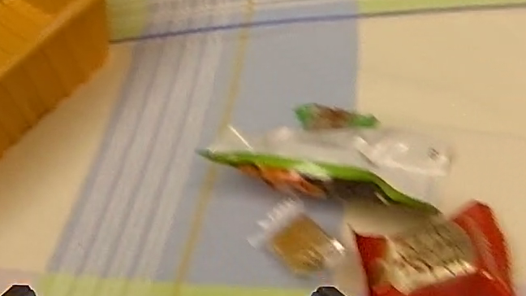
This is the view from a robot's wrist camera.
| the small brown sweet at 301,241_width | 2.4 centimeters. |
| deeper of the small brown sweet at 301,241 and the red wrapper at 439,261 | The small brown sweet. |
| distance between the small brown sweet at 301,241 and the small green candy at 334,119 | 6.6 centimeters. |
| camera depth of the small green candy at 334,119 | 28.7 centimeters. |
